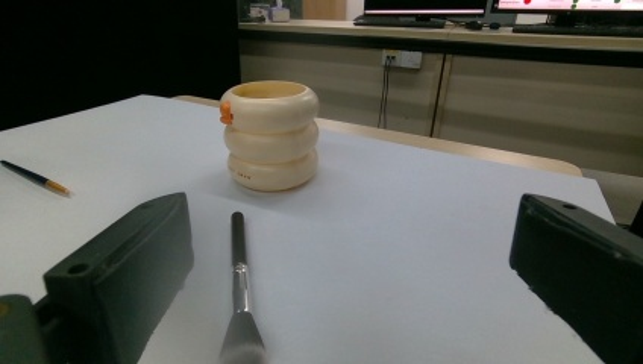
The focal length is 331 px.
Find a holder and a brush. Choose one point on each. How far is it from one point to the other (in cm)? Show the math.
Holder: pixel (270, 134), depth ≈ 31.7 cm
Brush: pixel (241, 289), depth ≈ 22.4 cm
Offset across the image ≈ 11.9 cm
Depth offset = 31.7 − 22.4 = 9.3 cm
Distance = √(offset across the image² + depth offset²) = √(11.9² + 9.3²) = 15.1 cm
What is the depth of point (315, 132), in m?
0.35
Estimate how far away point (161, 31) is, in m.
1.38
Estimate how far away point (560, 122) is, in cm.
132.5
